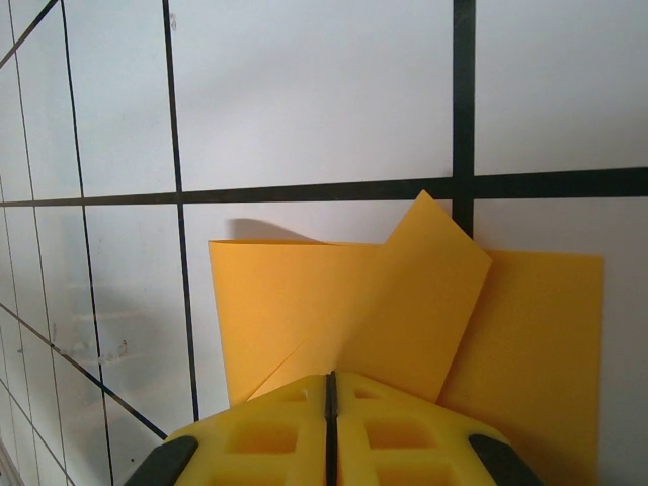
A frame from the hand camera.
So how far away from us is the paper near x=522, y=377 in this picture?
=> 6.7 centimeters
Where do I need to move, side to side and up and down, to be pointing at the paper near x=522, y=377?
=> right by 3.2 centimeters, up by 2.3 centimeters
